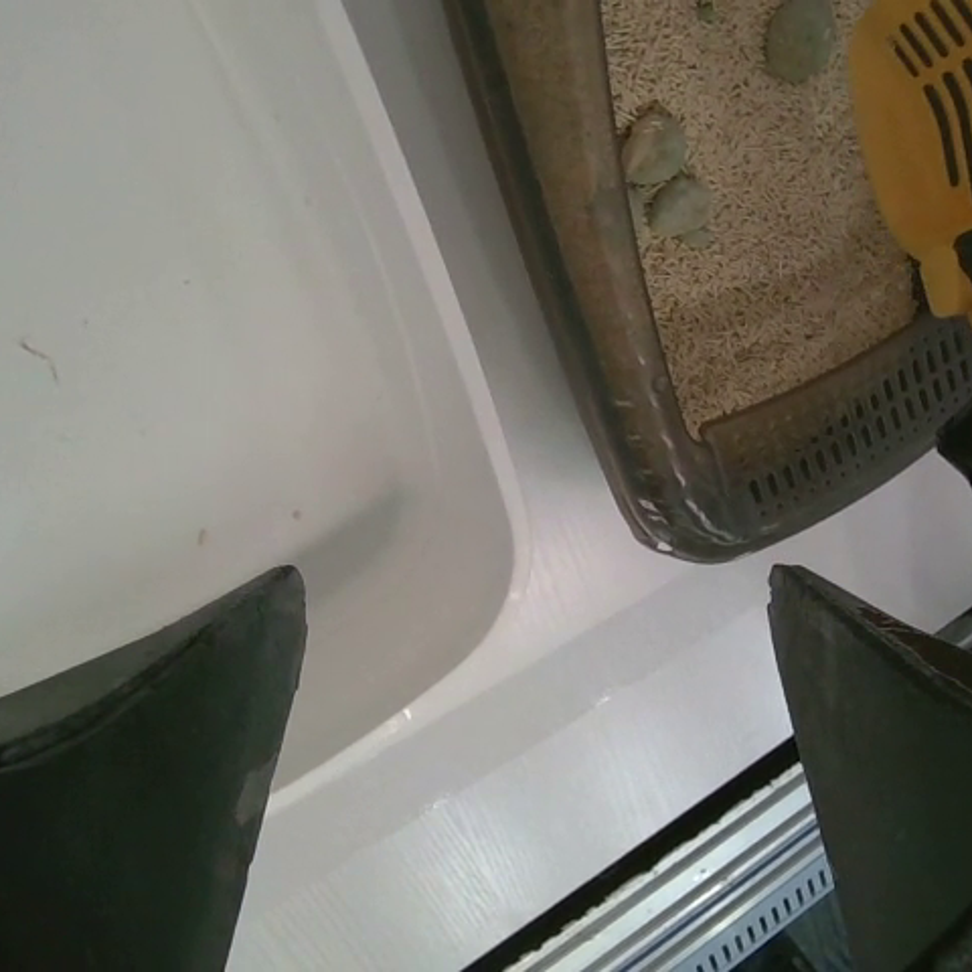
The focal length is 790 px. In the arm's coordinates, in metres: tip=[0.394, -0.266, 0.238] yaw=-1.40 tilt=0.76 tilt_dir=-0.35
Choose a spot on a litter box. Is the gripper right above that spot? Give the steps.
Litter box: pixel (561, 223)
Going straight down, the gripper lands at: (330, 425)
Error right in the image ≈ 0.079 m
Error up in the image ≈ 0.080 m
Image right, in the arm's axes = (cos(yaw), sin(yaw)) = (cos(-1.40), sin(-1.40)) = (0.170, -0.985)
Image up, in the arm's axes = (-sin(yaw), cos(yaw)) = (0.985, 0.170)
Move = error right · image right + error up · image up = 0.079 · (0.170, -0.985) + 0.080 · (0.985, 0.170) = (0.092, -0.064) m
Target = tip + move = (0.394, -0.266) + (0.092, -0.064) = (0.486, -0.330) m
Distance to move = √(0.092² + (-0.064)²) = 0.112 m
Lined up (within 0.02 m)? 0.112 ≥ 0.02, so no
